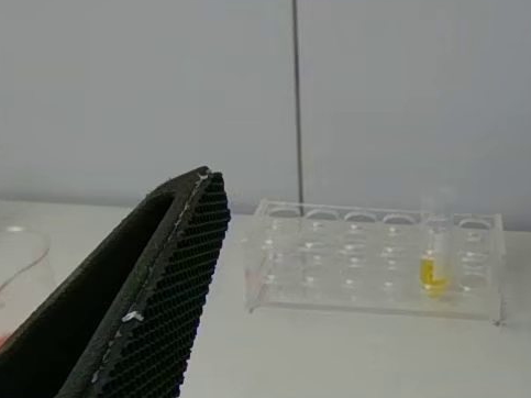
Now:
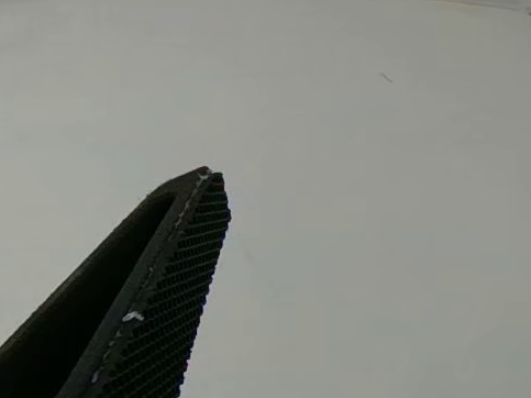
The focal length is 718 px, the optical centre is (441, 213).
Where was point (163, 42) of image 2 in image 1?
[219, 391]
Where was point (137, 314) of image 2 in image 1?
on the gripper
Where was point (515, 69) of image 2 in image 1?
[485, 389]
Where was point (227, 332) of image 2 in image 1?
out of view
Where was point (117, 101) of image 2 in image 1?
out of view
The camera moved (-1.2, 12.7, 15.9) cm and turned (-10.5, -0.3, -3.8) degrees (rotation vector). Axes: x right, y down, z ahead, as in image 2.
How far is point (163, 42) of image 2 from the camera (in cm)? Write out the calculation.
Same point in image 1: (219, 391)
Lens distortion: small
Without the rotation = (219, 391) rotated by (10.5, 0.3, 3.8) degrees = (222, 241)
Parallax in y = 241 - 42 = 199 px
Pixels from centre = 241 - 213 = 28 px
Depth = (focal length · move down - pixels from centre · move ahead) / parallax = (718 · 12.7 - 28 · 15.9) / 199 = (9118.6 - 445.2) / 199 = 8673.4 / 199 = 43.6 cm
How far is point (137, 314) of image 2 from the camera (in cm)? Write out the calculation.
Same point in image 1: it moves with the camera, so can't triangulate
Estimated depth ≈ 9.1 cm
